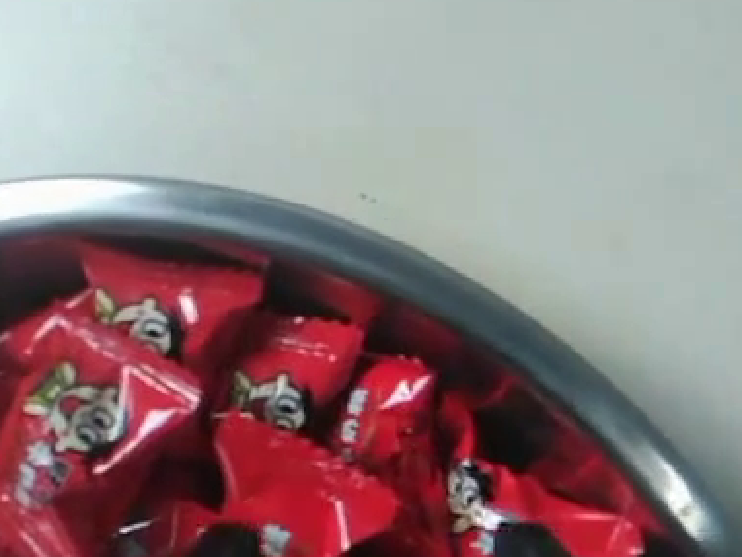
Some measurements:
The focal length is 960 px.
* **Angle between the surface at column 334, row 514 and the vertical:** 80 degrees
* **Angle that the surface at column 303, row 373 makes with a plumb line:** 76 degrees
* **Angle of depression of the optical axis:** 82 degrees
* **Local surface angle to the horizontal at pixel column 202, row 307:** 10 degrees
